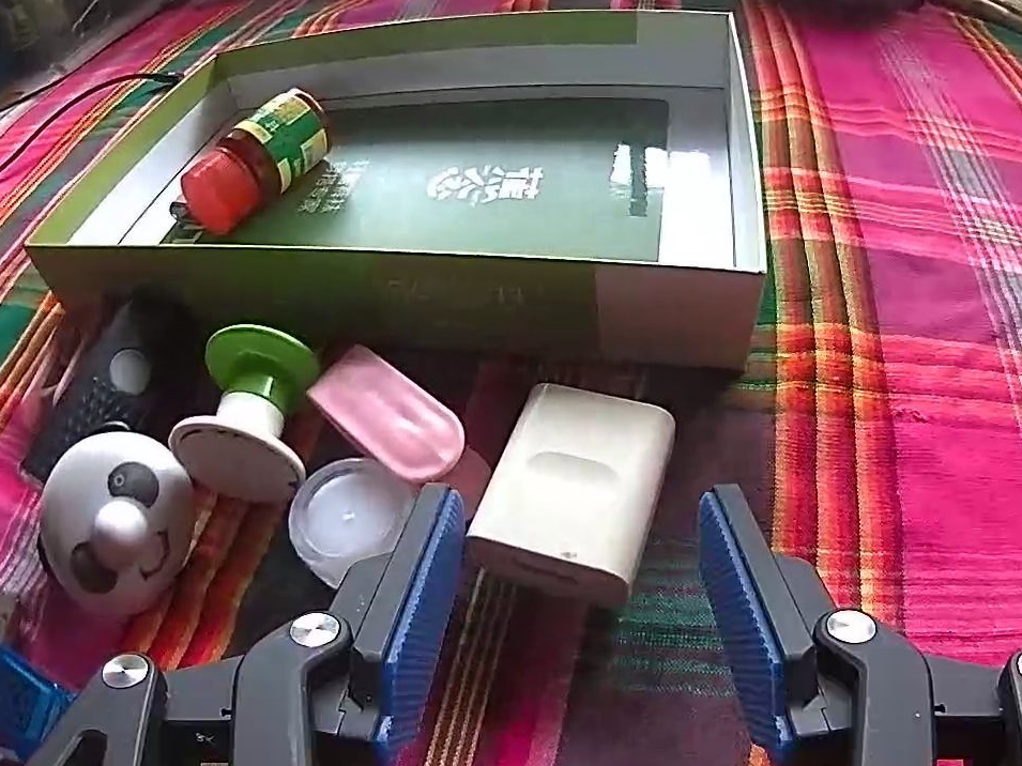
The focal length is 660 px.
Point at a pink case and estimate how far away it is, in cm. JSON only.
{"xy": [387, 412], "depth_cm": 13.5}
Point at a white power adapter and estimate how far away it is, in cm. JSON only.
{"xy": [580, 465], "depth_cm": 12.8}
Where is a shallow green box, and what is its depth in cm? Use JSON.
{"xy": [409, 293], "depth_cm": 15.8}
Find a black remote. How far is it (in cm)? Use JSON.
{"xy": [115, 384], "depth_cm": 14.7}
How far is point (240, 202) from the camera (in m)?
0.205
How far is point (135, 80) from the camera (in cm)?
35.5
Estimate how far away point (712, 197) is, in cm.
20.9
